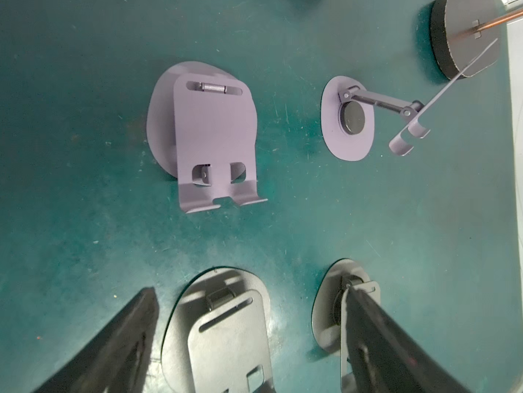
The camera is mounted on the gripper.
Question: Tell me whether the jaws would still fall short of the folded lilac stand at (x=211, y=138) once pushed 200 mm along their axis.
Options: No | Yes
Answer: No

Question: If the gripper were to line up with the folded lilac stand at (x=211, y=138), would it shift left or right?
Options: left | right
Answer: left

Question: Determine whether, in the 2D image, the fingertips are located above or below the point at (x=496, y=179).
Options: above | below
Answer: below

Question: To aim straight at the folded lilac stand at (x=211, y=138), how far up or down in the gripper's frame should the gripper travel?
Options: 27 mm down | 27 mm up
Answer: 27 mm up

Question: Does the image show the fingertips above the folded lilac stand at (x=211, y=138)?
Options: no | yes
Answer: no

